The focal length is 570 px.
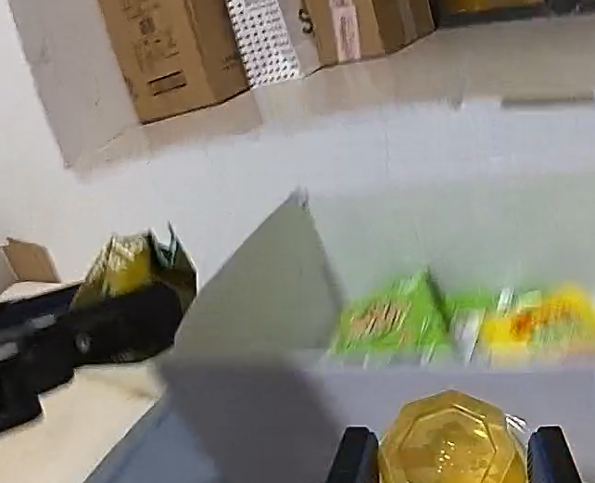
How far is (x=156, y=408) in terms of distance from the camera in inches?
18.08

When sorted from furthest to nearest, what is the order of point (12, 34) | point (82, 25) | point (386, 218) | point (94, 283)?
1. point (82, 25)
2. point (12, 34)
3. point (386, 218)
4. point (94, 283)

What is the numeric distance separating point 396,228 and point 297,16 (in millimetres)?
604

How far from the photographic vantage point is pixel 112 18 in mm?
970

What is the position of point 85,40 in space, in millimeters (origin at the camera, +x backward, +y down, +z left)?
(-967, -370, 410)

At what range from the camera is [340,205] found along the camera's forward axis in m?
0.43

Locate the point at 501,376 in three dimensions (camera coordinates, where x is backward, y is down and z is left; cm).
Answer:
(-19.6, 5.0, -7.4)

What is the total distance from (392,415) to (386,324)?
0.15m

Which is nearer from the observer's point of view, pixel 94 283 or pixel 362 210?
pixel 94 283

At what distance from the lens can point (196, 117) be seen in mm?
917

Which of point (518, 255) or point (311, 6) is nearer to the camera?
point (518, 255)

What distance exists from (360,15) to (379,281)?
1.845 feet

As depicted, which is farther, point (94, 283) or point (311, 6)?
point (311, 6)

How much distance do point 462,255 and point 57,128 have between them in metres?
0.80

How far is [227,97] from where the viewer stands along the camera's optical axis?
3.099ft

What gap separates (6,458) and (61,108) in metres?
0.64

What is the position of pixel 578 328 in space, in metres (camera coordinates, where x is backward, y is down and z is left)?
(-0.314, 0.052, -0.170)

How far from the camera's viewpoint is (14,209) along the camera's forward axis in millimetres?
1180

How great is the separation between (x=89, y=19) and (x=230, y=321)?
2.787ft

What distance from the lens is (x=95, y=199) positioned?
0.94 metres

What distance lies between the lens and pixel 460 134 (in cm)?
51.7

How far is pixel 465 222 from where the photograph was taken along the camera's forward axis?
1.289ft

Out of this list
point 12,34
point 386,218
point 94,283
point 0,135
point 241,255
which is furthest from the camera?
point 0,135
